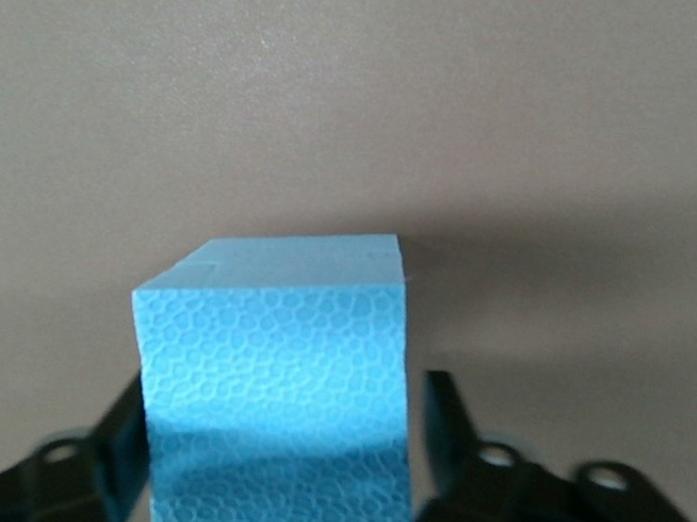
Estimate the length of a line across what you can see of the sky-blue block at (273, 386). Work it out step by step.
Physical size ≈ 5.6 cm
Endpoints: (145, 390), (404, 383)
Size in the image = √((404 - 145)² + (390 - 383)²) = 259 px
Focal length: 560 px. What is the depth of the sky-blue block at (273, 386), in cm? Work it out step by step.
Distance = focal length × physical size / size in the image = 560 × 5.6 / 259 = 12.1 cm
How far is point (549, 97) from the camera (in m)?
0.170
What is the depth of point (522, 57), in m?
0.170
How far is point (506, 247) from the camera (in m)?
0.175
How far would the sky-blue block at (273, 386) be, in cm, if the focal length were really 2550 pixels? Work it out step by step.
Distance = focal length × physical size / size in the image = 2550 × 5.6 / 259 = 55.1 cm
